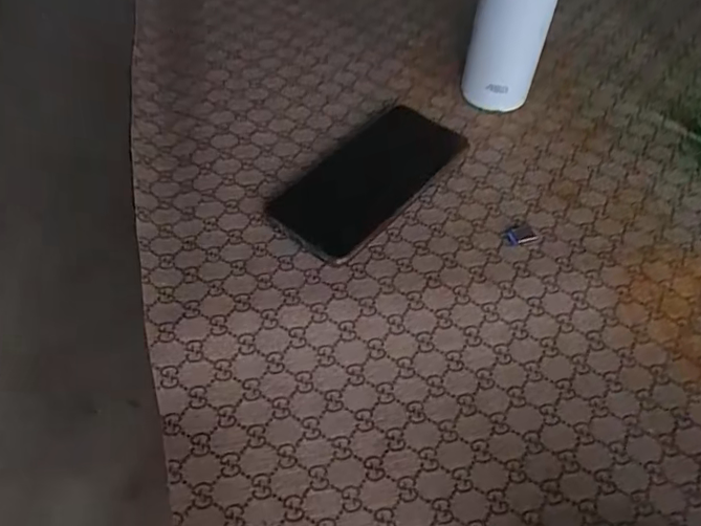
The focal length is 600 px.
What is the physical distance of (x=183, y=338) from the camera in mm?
389

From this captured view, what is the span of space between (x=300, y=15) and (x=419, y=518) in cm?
60.8

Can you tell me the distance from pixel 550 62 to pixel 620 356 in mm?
311

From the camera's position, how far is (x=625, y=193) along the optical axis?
47.2 centimetres

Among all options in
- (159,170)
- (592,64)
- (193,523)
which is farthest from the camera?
(592,64)

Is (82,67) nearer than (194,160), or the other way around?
(194,160)

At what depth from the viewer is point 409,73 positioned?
586 mm

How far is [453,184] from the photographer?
0.479 meters

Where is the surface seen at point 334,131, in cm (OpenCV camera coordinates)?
(-1.4, -11.9, 54.1)

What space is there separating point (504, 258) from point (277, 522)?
23.3 cm

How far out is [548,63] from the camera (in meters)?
0.571

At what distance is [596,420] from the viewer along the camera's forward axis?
0.370 metres

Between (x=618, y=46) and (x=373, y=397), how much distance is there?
1.449 ft

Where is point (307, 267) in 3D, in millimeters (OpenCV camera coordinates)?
(-30, 3, 424)

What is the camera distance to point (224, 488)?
34.1 cm

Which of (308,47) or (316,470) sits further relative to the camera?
(308,47)

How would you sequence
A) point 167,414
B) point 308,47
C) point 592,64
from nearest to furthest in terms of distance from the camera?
point 167,414
point 592,64
point 308,47

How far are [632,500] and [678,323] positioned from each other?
0.129m

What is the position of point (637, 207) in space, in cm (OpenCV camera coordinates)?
(22.1, -4.2, 46.1)

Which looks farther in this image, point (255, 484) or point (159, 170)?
point (159, 170)

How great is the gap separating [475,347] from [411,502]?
10.9 cm

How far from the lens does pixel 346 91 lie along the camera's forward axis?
575 mm

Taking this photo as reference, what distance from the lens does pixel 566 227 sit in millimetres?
448
